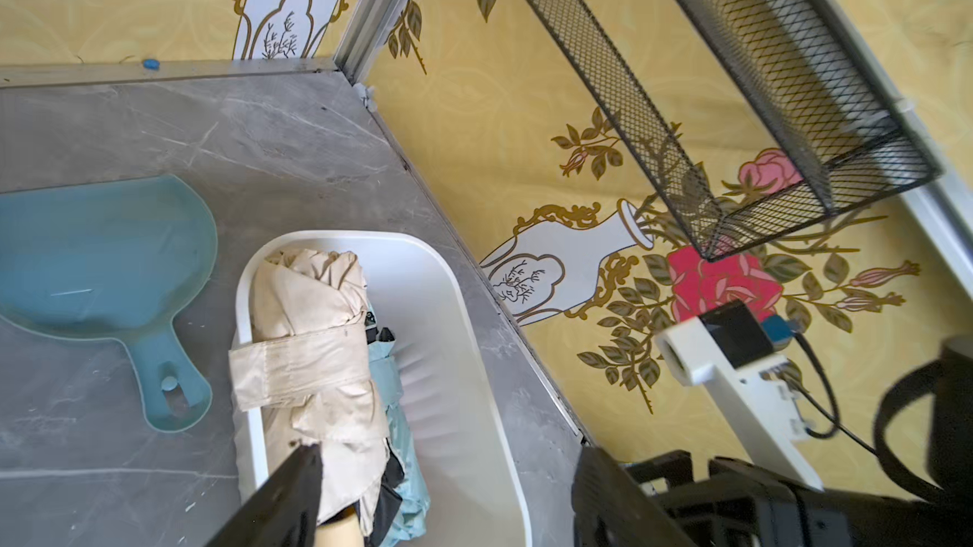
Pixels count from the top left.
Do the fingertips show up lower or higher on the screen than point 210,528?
higher
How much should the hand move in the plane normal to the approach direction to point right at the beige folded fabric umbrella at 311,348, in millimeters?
left 70 mm, down 42 mm
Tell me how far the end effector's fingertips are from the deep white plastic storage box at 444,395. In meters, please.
0.226 m
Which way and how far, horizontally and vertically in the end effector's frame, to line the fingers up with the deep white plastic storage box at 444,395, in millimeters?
right 2 mm, down 151 mm
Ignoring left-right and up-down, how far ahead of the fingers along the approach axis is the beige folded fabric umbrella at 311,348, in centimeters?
9.4 cm
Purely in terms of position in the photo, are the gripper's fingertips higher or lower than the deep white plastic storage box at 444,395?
lower
